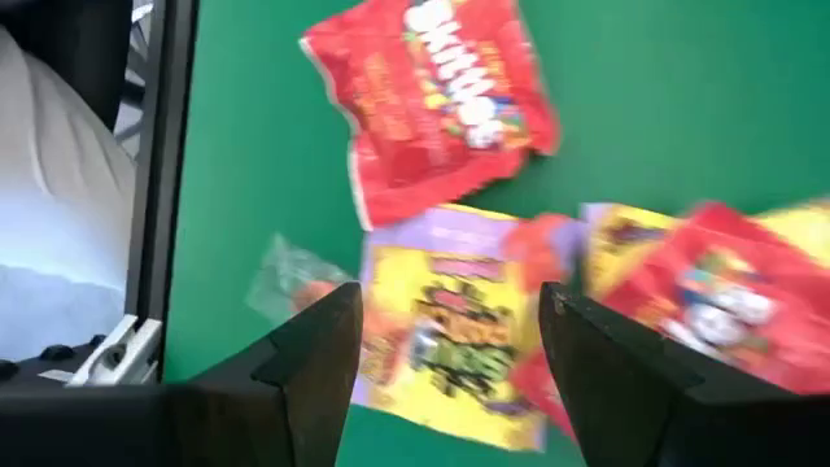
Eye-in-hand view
Getting the TCP in line with the yellow candy packet seen at column 627, row 227 takes 6 cm to the right and 1 cm up.
Seen from the camera, the red packet seen at column 728, row 289 lies at a depth of 12 cm.
Taken left-right from the claw, the red packet seen at column 728, row 289 is located 8 cm to the right.
Along the tool axis, the yellow candy packet seen at column 627, row 227 sits beyond the tool tip by 3 cm.
